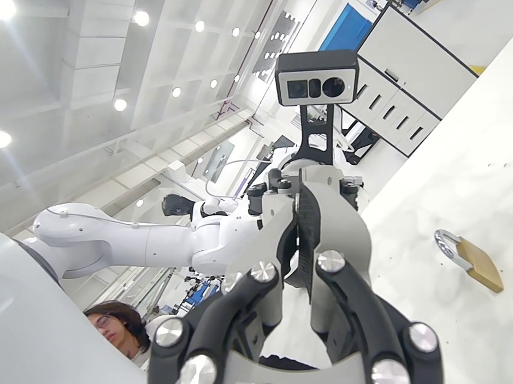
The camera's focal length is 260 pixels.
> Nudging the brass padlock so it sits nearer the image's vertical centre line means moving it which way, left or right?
left
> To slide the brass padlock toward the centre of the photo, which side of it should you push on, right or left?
right
